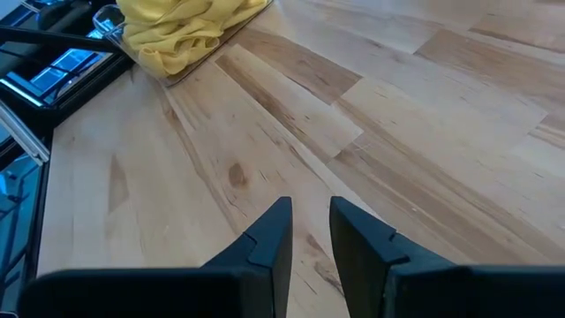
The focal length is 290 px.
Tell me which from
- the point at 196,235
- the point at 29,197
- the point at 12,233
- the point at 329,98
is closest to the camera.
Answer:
the point at 196,235

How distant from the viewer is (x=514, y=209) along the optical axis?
164 mm

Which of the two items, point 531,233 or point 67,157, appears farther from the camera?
point 67,157

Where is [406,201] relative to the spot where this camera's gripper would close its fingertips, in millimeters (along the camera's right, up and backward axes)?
(70, -9, -84)

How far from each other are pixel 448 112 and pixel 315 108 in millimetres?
116

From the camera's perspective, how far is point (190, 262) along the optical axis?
241 mm

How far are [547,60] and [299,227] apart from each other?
217mm

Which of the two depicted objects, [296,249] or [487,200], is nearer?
[487,200]

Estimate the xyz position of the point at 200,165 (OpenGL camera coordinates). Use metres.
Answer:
(-0.092, -0.006, -0.306)

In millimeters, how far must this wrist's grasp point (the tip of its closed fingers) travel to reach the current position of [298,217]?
115

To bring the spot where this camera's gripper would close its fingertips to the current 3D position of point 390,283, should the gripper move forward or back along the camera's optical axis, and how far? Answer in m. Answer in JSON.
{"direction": "back", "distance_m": 0.051}

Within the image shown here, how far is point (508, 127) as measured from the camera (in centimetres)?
19.1

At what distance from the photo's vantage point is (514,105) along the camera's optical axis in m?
0.198

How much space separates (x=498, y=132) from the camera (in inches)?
7.56

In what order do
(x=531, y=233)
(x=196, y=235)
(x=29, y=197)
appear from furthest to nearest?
1. (x=29, y=197)
2. (x=196, y=235)
3. (x=531, y=233)

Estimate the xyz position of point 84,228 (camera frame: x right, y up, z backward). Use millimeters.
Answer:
(-238, -80, -333)

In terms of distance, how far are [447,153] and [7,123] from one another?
2.150 feet

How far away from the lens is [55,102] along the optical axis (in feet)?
1.895

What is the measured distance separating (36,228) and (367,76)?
1.497 feet

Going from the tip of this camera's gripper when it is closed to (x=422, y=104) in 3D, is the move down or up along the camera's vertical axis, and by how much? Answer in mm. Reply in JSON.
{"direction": "up", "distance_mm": 63}

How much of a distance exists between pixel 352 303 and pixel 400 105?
0.639 feet

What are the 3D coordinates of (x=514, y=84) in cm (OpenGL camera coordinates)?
(16.5, 5.5, -20.7)

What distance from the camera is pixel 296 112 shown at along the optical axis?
0.949 feet

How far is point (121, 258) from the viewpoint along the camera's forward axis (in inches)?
11.00

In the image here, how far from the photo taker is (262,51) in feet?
1.259

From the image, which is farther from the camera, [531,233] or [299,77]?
[299,77]

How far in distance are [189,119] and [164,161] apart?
0.206ft
